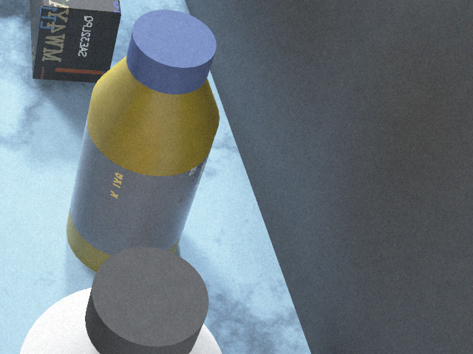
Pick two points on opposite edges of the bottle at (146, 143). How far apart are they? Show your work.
Physical size ≈ 4.8 cm
Edge pixels: (84, 130), (208, 156)
Size in pixels = √((208 − 84)² + (156 − 130)²) = 127 px
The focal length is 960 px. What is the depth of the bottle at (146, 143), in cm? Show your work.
Distance from the camera = focal length × physical size ÷ size in pixels = 960 × 4.8 ÷ 127 = 36.3 cm
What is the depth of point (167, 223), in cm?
38.2
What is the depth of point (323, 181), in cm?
38.4
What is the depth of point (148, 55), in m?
0.327
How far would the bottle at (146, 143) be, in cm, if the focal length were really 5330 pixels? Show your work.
Distance from the camera = focal length × physical size ÷ size in pixels = 5330 × 4.8 ÷ 127 = 201.4 cm
